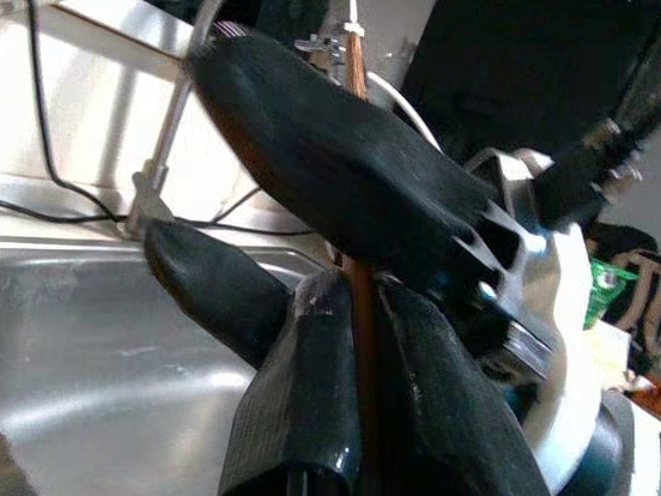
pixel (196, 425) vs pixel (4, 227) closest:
Pixel (4, 227)
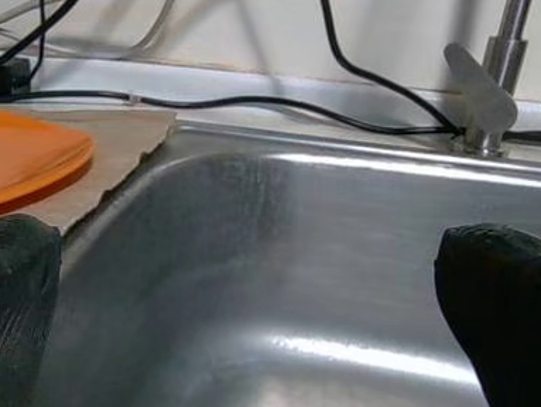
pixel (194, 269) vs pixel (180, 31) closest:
Pixel (194, 269)
